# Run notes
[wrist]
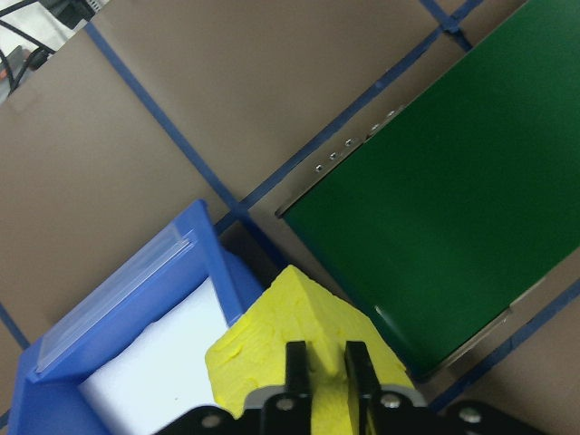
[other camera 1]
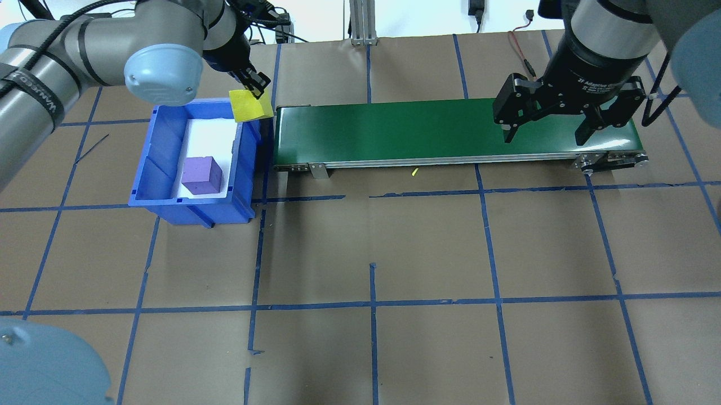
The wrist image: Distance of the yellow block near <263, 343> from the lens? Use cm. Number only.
16.3
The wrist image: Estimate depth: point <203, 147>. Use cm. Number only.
38.1
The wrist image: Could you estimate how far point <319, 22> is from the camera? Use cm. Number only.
37.0
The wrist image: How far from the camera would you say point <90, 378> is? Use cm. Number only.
36.3
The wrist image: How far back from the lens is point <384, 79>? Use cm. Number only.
36.3
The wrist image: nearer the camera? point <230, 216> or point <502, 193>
point <502, 193>
